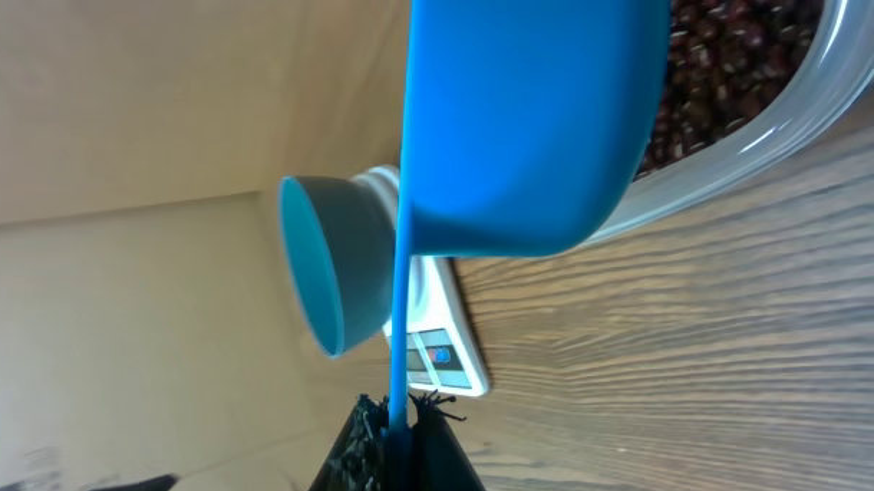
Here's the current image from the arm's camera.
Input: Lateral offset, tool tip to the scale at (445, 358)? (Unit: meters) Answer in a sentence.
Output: It comes to 0.029 m to the right.
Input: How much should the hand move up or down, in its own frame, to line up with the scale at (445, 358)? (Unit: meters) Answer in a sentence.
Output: Move the gripper 0.180 m down.
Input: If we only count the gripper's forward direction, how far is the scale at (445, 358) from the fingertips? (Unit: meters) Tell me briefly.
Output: 0.264 m in the pointing direction.
